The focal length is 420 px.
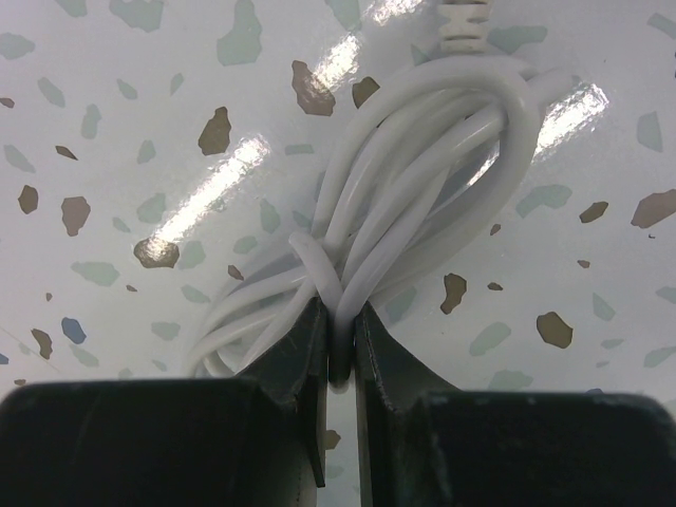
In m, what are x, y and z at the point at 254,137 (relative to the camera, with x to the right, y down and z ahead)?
(-0.035, -0.046, 0.155)

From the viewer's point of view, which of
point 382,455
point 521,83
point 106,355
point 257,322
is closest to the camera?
point 382,455

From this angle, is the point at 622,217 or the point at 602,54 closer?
the point at 602,54

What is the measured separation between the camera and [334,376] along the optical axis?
5.64 inches

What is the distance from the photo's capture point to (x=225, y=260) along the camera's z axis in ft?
0.590

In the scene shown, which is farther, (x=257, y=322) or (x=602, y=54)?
(x=257, y=322)

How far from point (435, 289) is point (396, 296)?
17 millimetres

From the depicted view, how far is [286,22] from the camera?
0.137m

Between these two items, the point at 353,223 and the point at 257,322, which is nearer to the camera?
the point at 353,223

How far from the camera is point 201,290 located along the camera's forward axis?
0.617ft

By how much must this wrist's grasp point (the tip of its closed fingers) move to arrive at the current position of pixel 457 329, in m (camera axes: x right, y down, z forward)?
(0.050, 0.012, 0.032)

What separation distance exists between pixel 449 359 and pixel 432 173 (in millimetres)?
91

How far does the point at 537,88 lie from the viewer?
5.06 inches

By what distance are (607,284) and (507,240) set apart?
0.149 feet

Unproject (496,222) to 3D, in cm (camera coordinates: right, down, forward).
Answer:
(5.8, -1.4, 15.9)

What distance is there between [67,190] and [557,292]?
20.8cm

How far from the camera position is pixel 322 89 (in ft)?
0.477

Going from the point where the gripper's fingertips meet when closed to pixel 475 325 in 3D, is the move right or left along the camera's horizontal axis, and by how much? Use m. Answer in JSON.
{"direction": "right", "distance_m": 0.058}

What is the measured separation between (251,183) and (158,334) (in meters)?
0.094

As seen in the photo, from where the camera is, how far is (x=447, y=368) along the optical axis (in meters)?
0.192

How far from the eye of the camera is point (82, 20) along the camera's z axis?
0.472ft

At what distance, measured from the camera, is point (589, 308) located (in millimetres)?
170

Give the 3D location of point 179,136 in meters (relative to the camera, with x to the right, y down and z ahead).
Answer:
(-0.064, -0.047, 0.158)

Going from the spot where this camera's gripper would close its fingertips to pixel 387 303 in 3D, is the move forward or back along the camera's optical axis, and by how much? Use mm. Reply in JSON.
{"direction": "forward", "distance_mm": 31}

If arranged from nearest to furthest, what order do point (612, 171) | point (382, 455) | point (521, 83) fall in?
point (382, 455) → point (521, 83) → point (612, 171)

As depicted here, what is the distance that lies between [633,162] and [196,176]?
16.1cm

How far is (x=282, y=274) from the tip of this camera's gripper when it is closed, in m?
0.038
